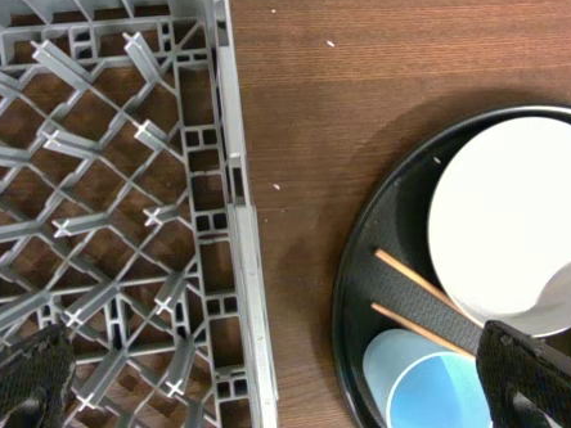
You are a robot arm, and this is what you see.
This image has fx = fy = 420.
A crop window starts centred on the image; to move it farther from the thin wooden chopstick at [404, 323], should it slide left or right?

left

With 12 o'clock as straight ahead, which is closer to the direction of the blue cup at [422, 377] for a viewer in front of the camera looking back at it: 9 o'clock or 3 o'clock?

9 o'clock

